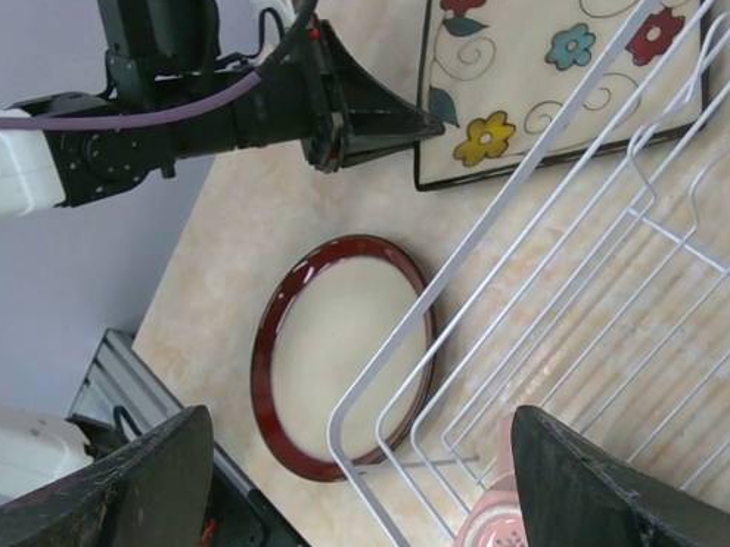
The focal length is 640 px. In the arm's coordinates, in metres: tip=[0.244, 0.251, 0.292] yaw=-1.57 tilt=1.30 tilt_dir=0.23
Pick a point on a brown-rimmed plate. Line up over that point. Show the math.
Brown-rimmed plate: pixel (359, 319)
Where the gripper would land: (678, 503)
Gap right in the picture ≈ -0.224 m
Gap up in the picture ≈ 0.159 m
Picture right, in the arm's axes = (cos(yaw), sin(yaw)) = (cos(-1.57), sin(-1.57)) = (0.001, -1.000)
Picture up, in the arm's axes = (-sin(yaw), cos(yaw)) = (1.000, 0.001)
Move = gap right · picture right + gap up · picture up = -0.224 · (0.001, -1.000) + 0.159 · (1.000, 0.001) = (0.159, 0.224) m
Goal = tip + move = (0.244, 0.251) + (0.159, 0.224) = (0.403, 0.475) m
Distance to move = √(0.159² + 0.224²) = 0.275 m
Lined up before moving (within 0.02 m)? 0.275 ≥ 0.02, so no
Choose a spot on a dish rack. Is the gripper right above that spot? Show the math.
Dish rack: pixel (606, 329)
Where the gripper would land: (678, 503)
Gap right in the picture ≈ -0.025 m
Gap up in the picture ≈ 0.106 m
Picture right, in the arm's axes = (cos(yaw), sin(yaw)) = (cos(-1.57), sin(-1.57)) = (0.001, -1.000)
Picture up, in the arm's axes = (-sin(yaw), cos(yaw)) = (1.000, 0.001)
Move = gap right · picture right + gap up · picture up = -0.025 · (0.001, -1.000) + 0.106 · (1.000, 0.001) = (0.106, 0.025) m
Goal = tip + move = (0.244, 0.251) + (0.106, 0.025) = (0.350, 0.276) m
Distance to move = √(0.106² + 0.025²) = 0.109 m
Lined up (within 0.02 m)? 0.109 ≥ 0.02, so no
